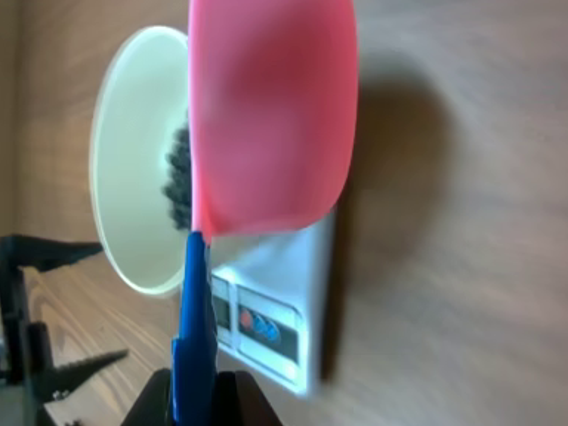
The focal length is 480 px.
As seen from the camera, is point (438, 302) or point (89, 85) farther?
point (89, 85)

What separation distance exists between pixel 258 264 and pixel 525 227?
0.165m

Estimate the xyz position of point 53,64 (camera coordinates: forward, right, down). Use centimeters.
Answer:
(73.7, -37.6, -24.4)

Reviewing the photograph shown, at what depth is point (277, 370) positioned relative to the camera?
1.110 ft

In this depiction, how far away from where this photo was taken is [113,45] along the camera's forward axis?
567 mm

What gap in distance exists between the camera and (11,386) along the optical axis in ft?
1.155

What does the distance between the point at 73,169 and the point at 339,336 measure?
516 millimetres

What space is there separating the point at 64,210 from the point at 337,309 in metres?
0.539

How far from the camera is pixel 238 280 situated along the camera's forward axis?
0.358 m

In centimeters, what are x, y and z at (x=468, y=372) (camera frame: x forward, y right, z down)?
(26.2, 9.3, 8.2)

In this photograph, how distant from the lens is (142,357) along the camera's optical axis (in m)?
0.524

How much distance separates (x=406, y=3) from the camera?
0.935 feet

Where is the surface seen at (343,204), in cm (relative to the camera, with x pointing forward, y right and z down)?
(31.8, 3.7, -0.5)

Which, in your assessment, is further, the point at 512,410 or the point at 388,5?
the point at 388,5

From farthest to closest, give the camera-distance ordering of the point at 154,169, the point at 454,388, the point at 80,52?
the point at 80,52
the point at 154,169
the point at 454,388

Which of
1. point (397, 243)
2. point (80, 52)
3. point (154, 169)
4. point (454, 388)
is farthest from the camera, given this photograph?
point (80, 52)

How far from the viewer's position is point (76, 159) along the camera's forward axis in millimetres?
663

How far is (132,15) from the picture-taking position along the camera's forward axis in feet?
1.737

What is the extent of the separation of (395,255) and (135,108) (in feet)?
0.709

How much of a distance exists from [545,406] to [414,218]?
10.7cm

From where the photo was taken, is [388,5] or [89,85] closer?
[388,5]

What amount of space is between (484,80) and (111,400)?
556mm

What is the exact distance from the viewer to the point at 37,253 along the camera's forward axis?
0.381 meters
